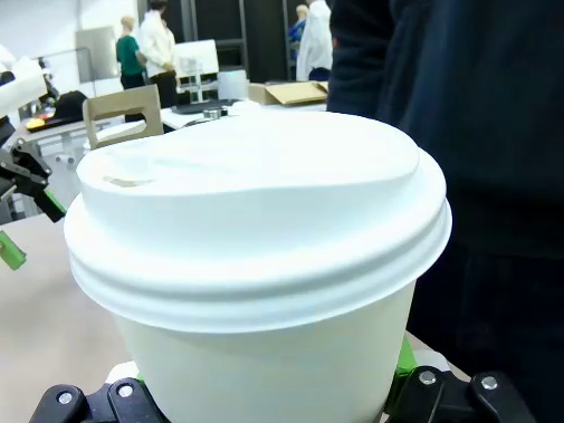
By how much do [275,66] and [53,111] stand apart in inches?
212.58

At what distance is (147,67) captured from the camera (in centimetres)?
384.8

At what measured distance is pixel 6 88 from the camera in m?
0.28

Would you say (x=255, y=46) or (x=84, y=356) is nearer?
(x=84, y=356)

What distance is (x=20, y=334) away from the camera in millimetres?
375

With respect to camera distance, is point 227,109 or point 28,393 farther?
point 227,109

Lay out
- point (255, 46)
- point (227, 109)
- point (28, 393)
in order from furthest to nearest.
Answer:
point (255, 46) > point (227, 109) > point (28, 393)

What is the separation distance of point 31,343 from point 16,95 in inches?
10.12

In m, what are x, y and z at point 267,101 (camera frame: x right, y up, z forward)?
(-0.062, 0.490, 1.764)

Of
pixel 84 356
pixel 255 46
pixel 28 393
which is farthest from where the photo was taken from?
pixel 255 46

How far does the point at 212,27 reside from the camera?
6.06 metres

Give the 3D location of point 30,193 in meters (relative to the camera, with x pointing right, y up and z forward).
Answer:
(-0.284, 0.021, 0.402)

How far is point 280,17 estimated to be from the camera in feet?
21.37

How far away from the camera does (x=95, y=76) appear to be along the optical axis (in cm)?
544.5

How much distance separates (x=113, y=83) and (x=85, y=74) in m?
0.46

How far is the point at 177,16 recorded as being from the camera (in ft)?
18.76

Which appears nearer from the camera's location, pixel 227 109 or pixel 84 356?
pixel 84 356

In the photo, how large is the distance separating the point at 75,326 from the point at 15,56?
6.15 metres

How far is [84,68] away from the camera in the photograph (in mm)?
5328

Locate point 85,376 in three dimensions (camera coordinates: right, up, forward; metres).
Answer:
(-0.179, -0.151, 0.321)

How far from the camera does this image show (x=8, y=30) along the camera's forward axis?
454.4 centimetres

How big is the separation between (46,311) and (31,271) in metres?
0.12

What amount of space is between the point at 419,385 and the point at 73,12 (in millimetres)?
6527
